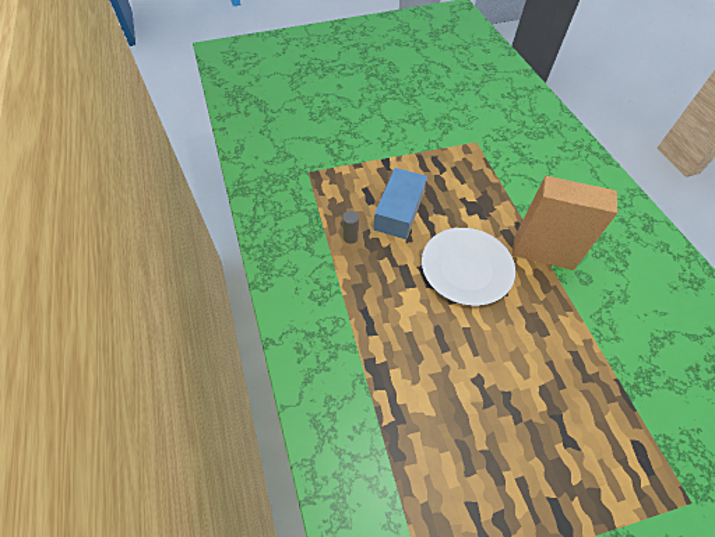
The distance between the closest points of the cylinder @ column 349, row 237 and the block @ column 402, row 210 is 0.031 metres.
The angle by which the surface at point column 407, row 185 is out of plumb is 90 degrees.
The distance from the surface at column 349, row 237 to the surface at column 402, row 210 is 0.103 metres.
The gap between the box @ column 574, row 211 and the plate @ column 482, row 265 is 0.010 metres.
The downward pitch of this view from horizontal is 57 degrees.
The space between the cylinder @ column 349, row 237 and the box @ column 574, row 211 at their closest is 0.271 metres.
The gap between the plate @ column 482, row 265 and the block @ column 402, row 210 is 0.038 metres.
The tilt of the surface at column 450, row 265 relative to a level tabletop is 0 degrees.
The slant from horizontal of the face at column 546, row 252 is 90 degrees.
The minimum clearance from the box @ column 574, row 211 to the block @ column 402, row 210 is 0.181 metres.
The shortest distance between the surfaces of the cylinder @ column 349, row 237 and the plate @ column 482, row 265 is 0.117 metres.
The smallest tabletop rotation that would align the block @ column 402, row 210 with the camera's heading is 18 degrees.
